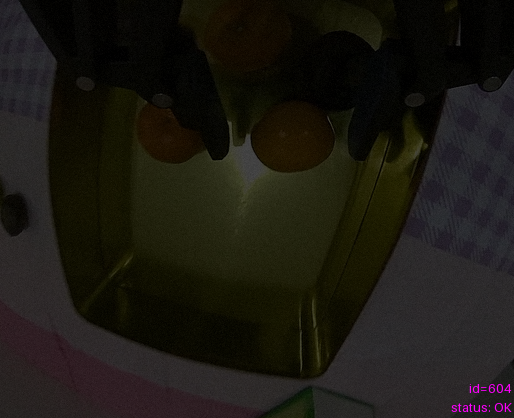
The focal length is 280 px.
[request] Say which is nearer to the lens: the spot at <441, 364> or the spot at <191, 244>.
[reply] spot at <191, 244>
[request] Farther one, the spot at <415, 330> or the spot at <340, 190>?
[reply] spot at <415, 330>
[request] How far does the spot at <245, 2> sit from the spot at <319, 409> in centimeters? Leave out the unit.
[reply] 29.8
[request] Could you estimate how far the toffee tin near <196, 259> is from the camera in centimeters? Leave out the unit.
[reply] 17.8
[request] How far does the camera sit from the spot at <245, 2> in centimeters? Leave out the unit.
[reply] 9.7
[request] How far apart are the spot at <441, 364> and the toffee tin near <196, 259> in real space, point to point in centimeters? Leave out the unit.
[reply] 25.7
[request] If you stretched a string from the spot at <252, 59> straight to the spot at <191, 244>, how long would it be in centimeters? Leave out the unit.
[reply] 11.6
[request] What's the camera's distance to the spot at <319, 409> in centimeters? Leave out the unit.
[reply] 20.0
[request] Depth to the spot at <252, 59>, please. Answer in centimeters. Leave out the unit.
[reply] 11.1
